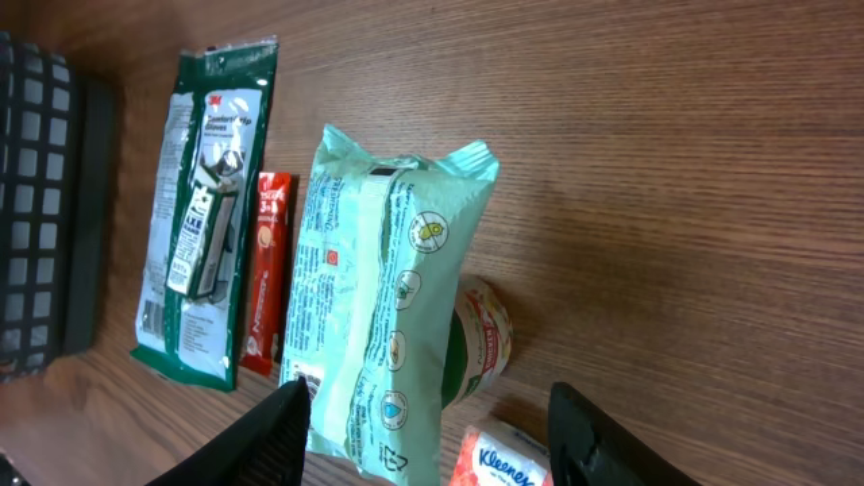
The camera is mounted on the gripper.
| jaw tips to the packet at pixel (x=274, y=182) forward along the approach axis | 25 cm. |
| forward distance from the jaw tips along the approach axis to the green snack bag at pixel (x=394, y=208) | 6 cm. |
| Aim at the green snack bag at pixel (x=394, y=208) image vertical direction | Up. |
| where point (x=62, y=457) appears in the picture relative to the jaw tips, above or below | Below. |
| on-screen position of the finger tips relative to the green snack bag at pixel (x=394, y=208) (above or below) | Below. |
